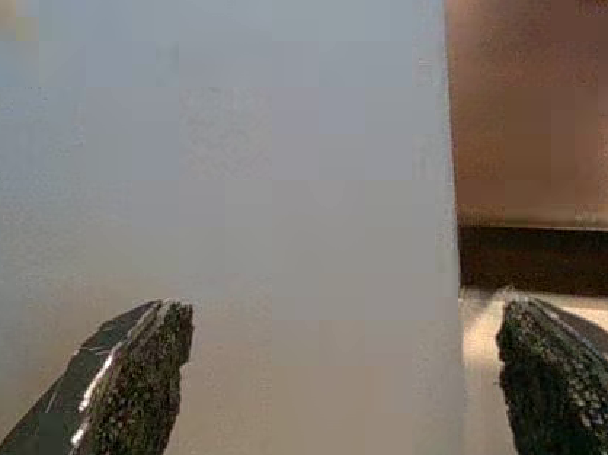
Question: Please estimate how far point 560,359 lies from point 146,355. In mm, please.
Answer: The distance is about 64 millimeters.

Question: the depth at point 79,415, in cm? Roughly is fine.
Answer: I'd say 7 centimeters.

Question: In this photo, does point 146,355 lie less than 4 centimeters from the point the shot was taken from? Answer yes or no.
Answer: no

